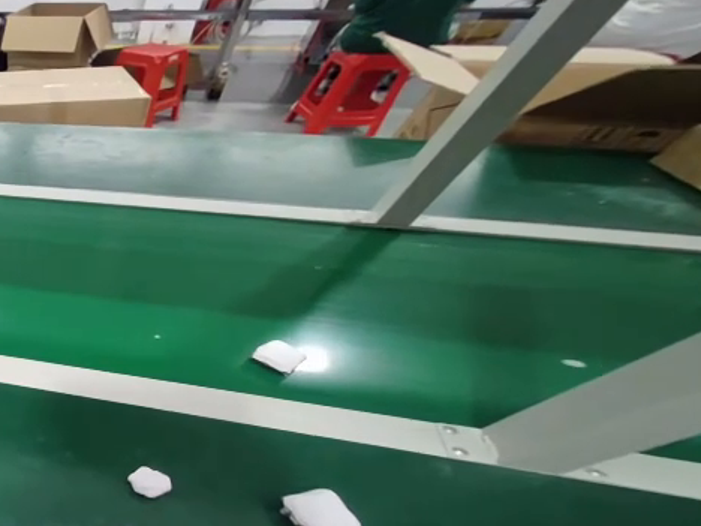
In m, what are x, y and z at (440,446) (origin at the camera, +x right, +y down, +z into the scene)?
(0.076, 0.195, 0.502)

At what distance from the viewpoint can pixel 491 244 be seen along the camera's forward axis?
88.5cm

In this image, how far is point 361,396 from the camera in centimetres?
52.1

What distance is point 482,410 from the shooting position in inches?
22.20

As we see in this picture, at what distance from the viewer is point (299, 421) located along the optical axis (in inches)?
18.39

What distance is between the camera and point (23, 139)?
0.840m

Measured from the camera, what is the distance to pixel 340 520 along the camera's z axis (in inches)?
14.65

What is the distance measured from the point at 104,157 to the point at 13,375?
60.8 centimetres

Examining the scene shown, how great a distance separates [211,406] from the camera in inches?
17.30

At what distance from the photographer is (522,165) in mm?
1158

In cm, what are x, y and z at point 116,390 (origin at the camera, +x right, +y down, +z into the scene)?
(-15.7, 13.7, 40.7)

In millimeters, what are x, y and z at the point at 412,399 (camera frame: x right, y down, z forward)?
(60, 157, 541)

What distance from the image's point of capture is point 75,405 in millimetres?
374
